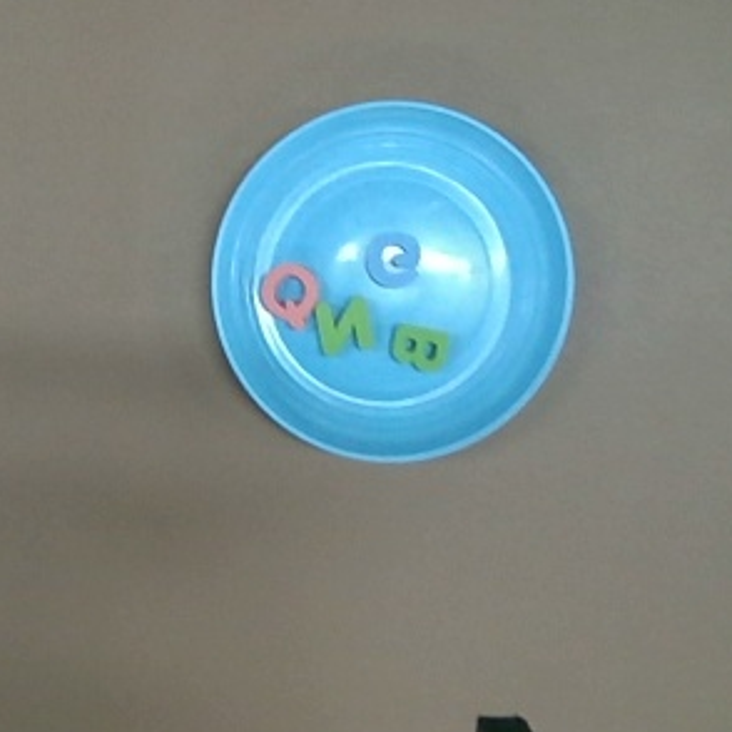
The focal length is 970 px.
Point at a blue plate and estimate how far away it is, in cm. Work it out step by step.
Position in the image: (389, 270)
Edge pixels: (212, 282), (573, 282)
Size in the image = 573 − 212 = 361 px
Actual size ≈ 19.7 cm
Distance from the camera = focal length × actual size / size in the image = 970 × 19.7 / 361 = 52.9 cm
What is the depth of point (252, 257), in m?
0.543
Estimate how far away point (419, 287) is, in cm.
54.3
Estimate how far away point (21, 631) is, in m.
0.591
